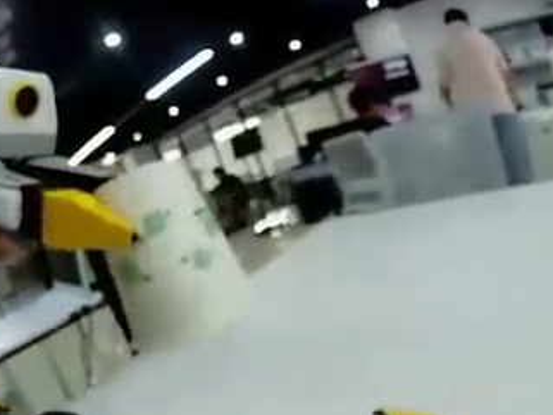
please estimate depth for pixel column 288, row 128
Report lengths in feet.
19.3
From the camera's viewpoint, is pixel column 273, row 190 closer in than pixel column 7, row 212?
No.
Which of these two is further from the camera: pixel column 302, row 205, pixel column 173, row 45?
pixel column 302, row 205
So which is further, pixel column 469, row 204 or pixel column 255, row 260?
pixel column 255, row 260
